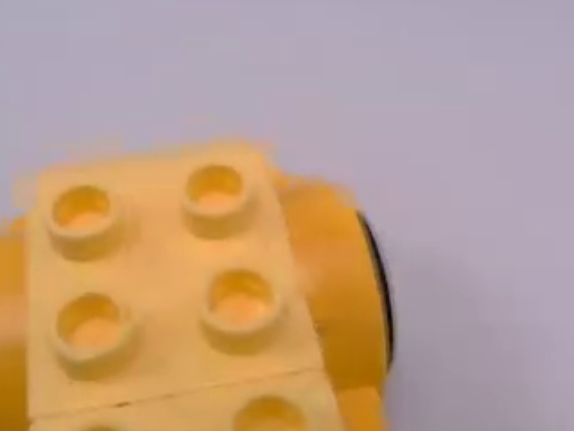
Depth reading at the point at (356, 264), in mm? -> 92
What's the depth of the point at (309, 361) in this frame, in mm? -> 74
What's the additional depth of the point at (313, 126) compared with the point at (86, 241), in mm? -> 73
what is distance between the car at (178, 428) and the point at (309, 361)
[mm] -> 16
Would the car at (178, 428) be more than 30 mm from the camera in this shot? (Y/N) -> Y
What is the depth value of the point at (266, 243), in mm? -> 84
